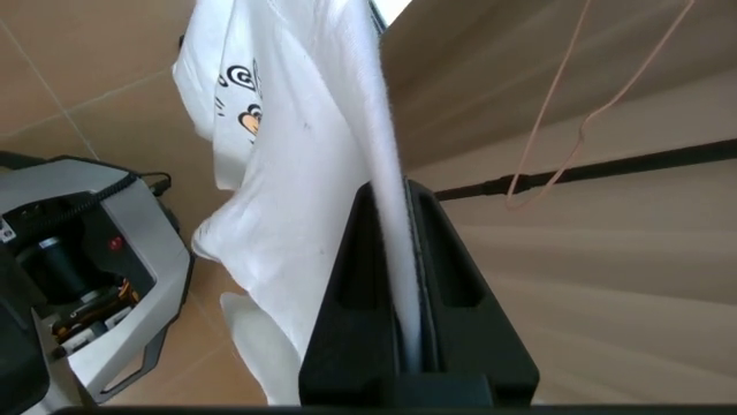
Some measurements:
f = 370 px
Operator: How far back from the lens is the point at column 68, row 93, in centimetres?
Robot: 108.3 centimetres
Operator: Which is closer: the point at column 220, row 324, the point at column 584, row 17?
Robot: the point at column 584, row 17
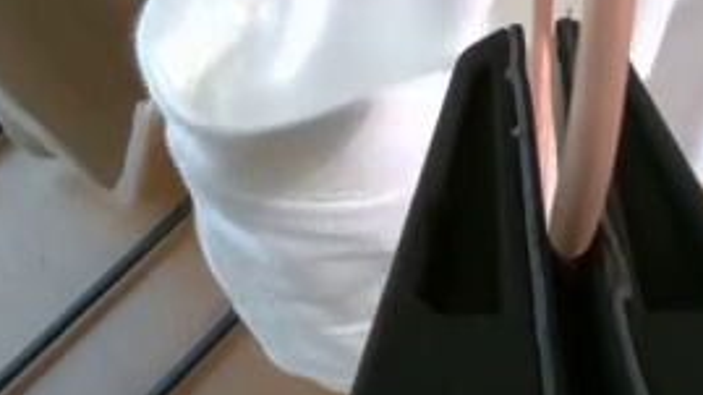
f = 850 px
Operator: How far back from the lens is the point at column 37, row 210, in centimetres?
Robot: 130.7 centimetres
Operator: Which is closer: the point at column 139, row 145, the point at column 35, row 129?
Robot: the point at column 35, row 129
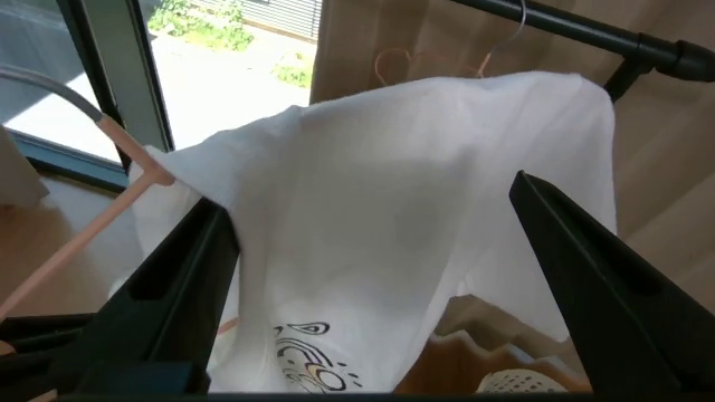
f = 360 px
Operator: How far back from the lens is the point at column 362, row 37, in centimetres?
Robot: 49.2 centimetres
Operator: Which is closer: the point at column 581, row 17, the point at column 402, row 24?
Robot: the point at column 581, row 17
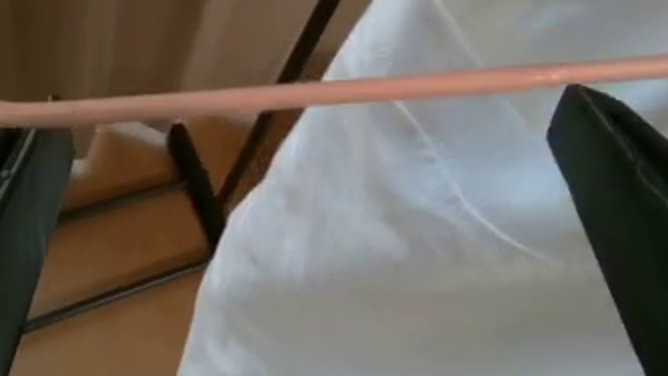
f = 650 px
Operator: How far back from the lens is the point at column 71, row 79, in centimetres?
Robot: 99.6 centimetres
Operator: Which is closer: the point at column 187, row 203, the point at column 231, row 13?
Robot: the point at column 231, row 13
